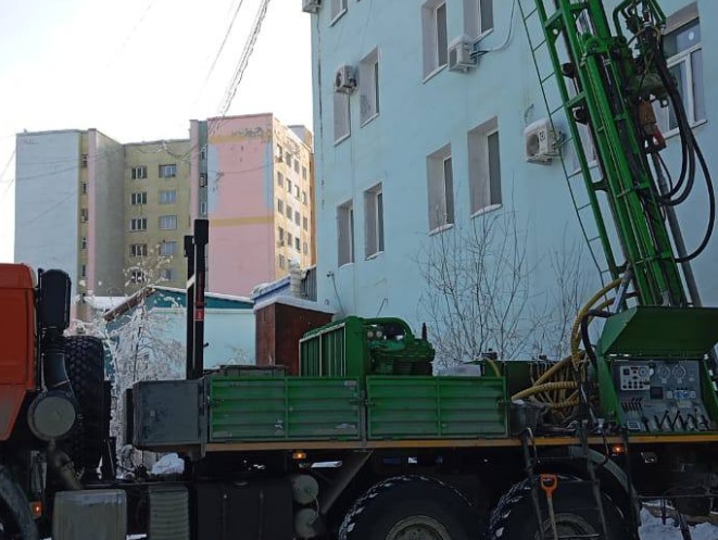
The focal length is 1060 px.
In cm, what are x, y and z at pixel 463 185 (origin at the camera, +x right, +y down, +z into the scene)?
(182, -148, 1852)

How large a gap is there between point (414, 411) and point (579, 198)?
7.30m

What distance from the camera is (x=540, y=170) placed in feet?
52.9

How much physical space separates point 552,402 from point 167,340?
25.3 metres

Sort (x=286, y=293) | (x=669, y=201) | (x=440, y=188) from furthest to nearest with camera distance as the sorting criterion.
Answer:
(x=286, y=293), (x=440, y=188), (x=669, y=201)

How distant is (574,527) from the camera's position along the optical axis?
8.60m

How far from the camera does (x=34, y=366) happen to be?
8.19 metres

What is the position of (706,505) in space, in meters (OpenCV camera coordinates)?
(3.02, 2.05, 9.22)

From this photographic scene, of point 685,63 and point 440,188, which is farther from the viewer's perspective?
point 440,188

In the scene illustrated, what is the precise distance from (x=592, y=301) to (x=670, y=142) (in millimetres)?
4515

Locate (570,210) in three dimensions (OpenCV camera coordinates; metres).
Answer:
(3.07, -0.87, 15.32)

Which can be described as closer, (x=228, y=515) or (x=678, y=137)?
(x=228, y=515)

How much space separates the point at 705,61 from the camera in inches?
506

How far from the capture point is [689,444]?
9328mm

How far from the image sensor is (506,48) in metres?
17.2

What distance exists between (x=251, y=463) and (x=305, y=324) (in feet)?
46.5

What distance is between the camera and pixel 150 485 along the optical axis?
8.51 metres

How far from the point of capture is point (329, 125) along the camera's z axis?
24471 mm

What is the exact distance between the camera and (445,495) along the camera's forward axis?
855cm

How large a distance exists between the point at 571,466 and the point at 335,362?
7.76 feet

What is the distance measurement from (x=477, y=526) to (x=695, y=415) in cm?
228

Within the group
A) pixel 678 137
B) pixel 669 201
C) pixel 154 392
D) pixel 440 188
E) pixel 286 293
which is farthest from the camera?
pixel 286 293

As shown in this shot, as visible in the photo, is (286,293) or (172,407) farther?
(286,293)
